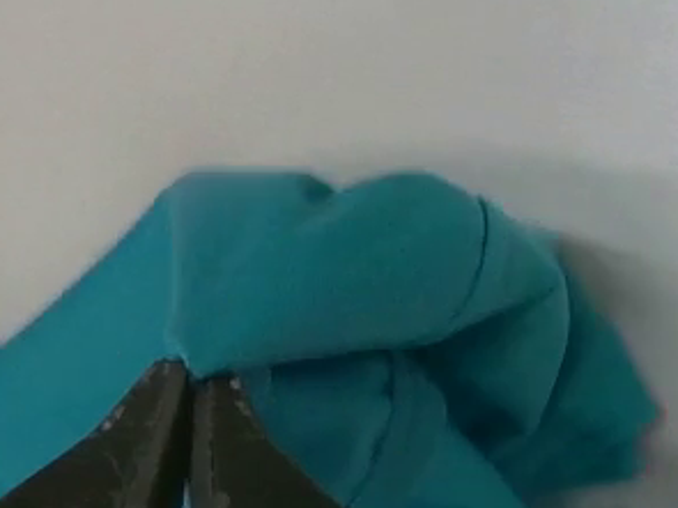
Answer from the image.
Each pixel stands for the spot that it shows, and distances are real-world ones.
Question: Next, the distance between the spot at (120,460) and the spot at (561,414).
Answer: 5.9 inches

Question: Pick the nearer of the spot at (442,129) and the spot at (601,433).
Answer: the spot at (601,433)

Question: Please report the distance between the lens and the spot at (541,430).
Answer: 8.8 inches

Question: What's the camera's distance to the spot at (8,334)?
Answer: 17.3 inches

